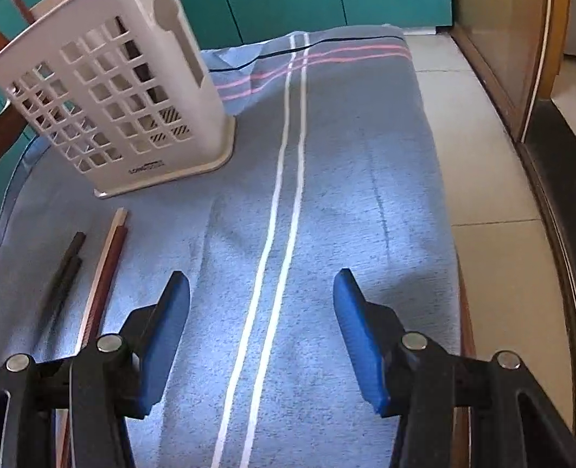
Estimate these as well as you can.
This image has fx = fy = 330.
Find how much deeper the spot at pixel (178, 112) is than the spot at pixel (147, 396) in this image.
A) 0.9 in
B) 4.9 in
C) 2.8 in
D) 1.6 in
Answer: B
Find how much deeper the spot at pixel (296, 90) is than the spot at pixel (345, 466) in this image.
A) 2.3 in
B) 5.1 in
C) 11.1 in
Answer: B
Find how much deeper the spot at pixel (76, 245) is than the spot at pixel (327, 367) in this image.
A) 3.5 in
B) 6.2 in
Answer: A
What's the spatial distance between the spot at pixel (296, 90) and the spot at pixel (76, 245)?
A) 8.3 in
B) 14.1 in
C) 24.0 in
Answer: A
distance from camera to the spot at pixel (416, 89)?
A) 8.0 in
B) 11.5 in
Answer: A
